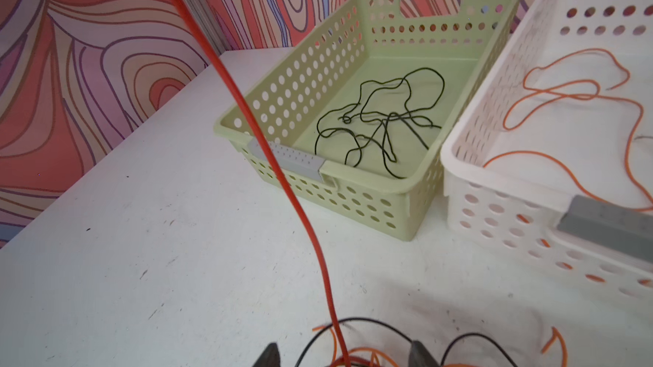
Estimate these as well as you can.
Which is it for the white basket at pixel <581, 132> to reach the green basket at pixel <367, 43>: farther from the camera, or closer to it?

farther

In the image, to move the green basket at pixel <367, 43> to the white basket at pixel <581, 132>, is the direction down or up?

down

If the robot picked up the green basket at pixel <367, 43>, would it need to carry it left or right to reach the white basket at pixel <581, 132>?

right

